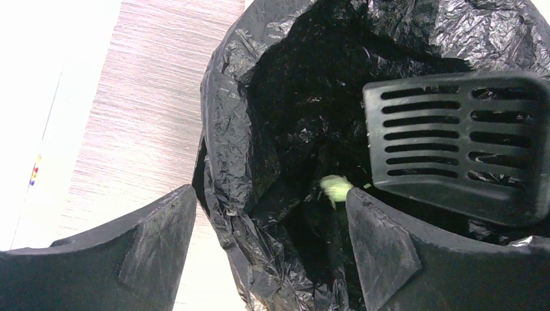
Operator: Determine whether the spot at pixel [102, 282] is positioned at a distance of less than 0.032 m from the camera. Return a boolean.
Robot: False
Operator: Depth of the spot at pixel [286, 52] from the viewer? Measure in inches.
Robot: The depth is 7.2 in.
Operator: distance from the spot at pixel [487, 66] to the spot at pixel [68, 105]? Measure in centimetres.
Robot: About 49.6 cm.
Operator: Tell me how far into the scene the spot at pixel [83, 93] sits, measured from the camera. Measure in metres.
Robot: Close to 0.401 m.
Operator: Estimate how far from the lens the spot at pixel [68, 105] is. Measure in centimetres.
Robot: It's 40.6 cm away.
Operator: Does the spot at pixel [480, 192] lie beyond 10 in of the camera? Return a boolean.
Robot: False
